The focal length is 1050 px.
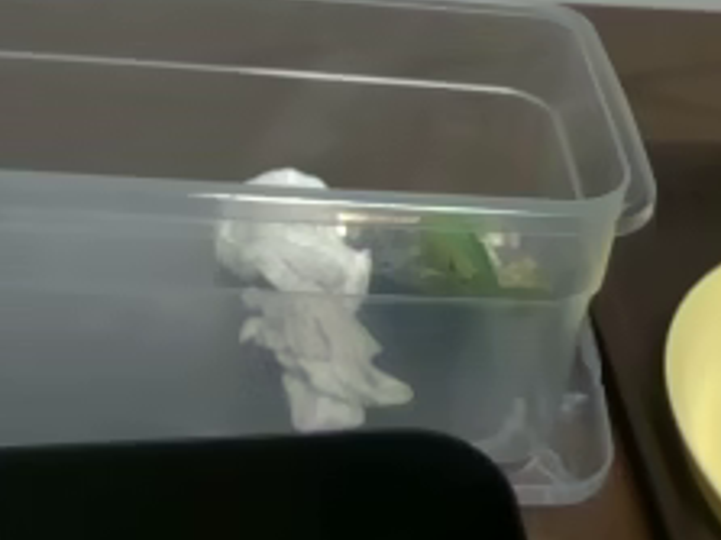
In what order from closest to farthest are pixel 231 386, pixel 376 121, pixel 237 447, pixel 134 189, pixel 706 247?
pixel 134 189 → pixel 237 447 → pixel 231 386 → pixel 376 121 → pixel 706 247

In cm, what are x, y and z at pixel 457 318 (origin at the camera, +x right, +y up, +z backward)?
(2.6, -1.2, -27.6)

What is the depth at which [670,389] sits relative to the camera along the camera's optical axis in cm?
31.9

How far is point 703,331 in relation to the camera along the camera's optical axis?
34.9cm

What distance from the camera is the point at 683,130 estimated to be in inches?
19.10

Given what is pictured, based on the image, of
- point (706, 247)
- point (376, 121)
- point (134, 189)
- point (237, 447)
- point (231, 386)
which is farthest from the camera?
point (706, 247)

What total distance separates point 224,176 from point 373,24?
0.083 meters

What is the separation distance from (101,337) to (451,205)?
99 mm

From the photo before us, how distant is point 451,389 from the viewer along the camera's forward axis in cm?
29.7

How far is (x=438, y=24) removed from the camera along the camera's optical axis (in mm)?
349

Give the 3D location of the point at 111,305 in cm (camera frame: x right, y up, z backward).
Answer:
(-6.1, -0.8, -27.2)

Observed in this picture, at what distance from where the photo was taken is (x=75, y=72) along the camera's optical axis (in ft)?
1.201

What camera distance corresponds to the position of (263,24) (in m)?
0.355

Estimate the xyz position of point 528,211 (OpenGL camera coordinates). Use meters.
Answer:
(0.040, 0.014, -0.248)

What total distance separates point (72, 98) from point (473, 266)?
179 millimetres

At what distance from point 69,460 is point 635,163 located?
15.8 centimetres

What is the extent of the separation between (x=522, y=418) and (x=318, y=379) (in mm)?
63

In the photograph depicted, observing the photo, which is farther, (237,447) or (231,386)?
(231,386)

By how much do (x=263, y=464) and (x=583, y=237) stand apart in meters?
0.097

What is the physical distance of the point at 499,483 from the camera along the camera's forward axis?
0.261 metres

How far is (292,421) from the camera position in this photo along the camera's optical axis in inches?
11.76

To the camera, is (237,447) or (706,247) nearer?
(237,447)
